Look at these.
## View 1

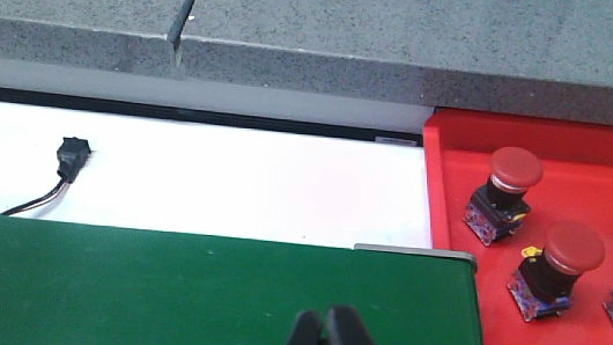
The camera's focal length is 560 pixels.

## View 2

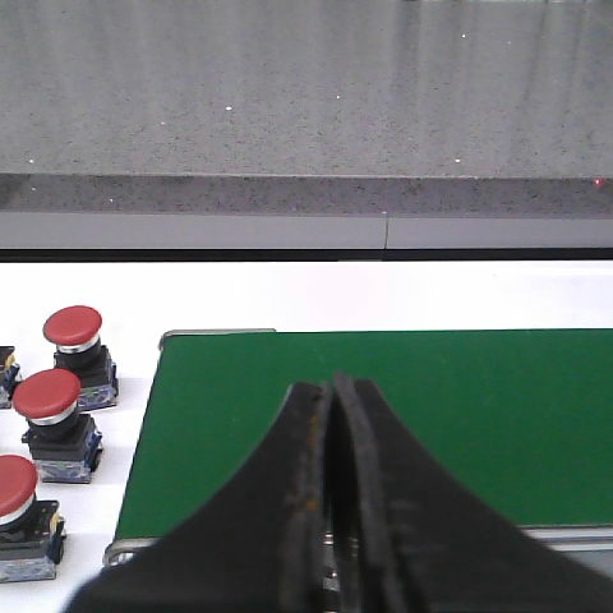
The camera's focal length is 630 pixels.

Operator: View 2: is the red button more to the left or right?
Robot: left
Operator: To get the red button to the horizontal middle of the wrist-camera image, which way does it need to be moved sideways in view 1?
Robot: left
